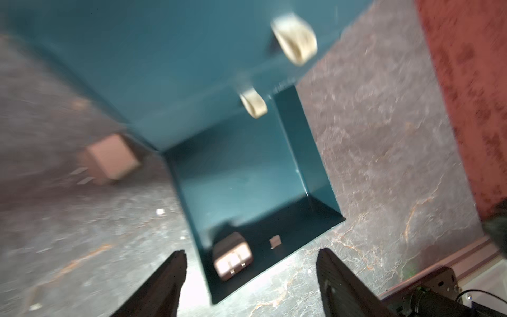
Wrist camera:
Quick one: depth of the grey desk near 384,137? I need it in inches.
14.2 in
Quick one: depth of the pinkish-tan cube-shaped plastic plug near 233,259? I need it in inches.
8.0 in
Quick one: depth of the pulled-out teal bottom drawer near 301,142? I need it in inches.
10.5 in
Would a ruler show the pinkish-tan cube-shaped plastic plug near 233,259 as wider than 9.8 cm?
no
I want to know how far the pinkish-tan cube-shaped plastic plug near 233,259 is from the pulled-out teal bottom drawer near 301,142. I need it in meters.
0.174 m
